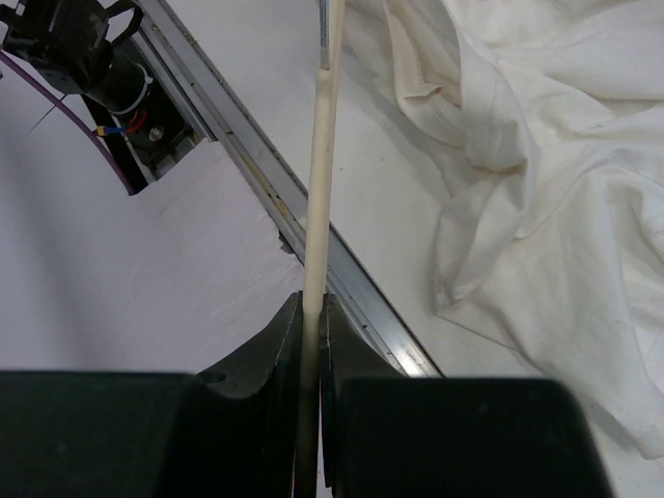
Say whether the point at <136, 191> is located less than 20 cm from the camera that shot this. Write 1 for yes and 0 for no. 0
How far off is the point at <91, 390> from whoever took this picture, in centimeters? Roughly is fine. 3 cm
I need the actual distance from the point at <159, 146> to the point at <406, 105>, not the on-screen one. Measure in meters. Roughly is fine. 0.28 m
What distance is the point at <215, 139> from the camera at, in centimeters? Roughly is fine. 44 cm
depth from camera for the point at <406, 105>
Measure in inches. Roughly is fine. 14 in
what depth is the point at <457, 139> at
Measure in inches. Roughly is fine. 13 in
